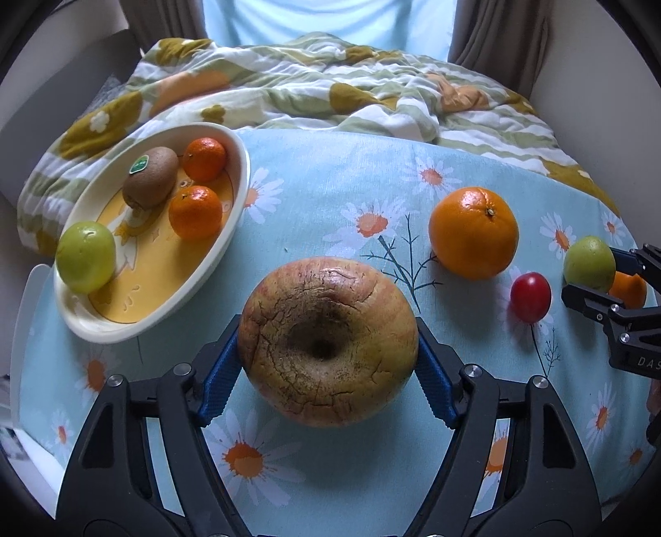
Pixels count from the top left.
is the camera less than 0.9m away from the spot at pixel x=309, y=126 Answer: Yes
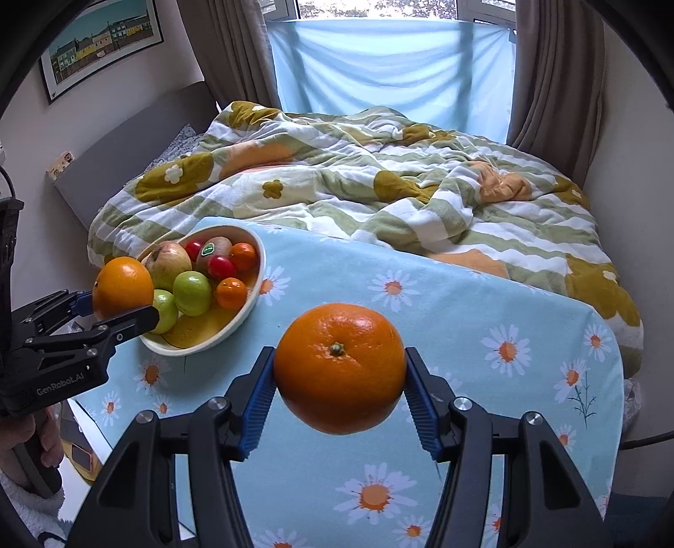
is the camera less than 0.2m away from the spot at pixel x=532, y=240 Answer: No
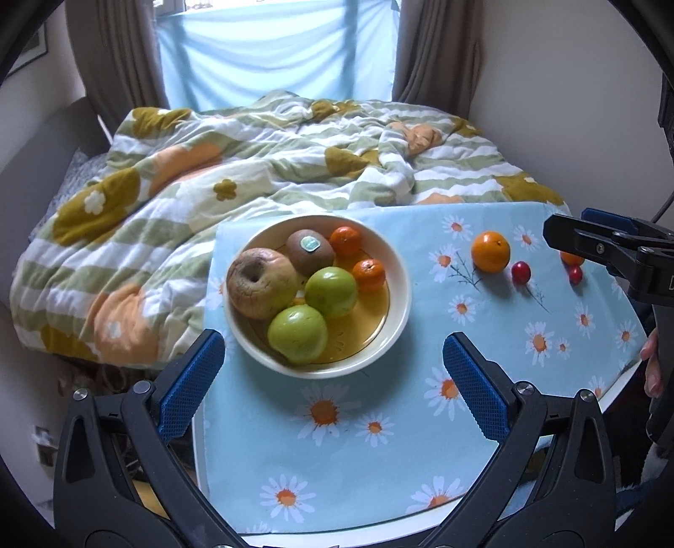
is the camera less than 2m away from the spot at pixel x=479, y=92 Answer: Yes
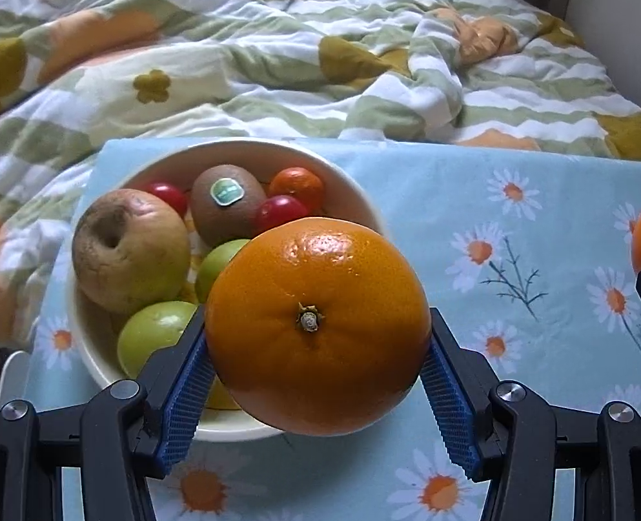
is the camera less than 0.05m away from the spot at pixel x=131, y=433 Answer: No
